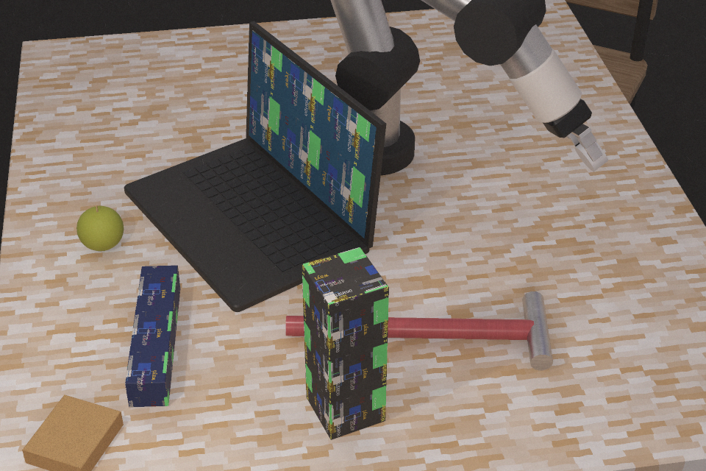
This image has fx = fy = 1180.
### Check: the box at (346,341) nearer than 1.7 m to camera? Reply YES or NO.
YES

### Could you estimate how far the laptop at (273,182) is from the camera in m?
1.67

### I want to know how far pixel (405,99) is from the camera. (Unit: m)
1.86

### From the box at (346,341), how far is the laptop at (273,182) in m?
0.48

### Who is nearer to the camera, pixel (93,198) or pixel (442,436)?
pixel (442,436)

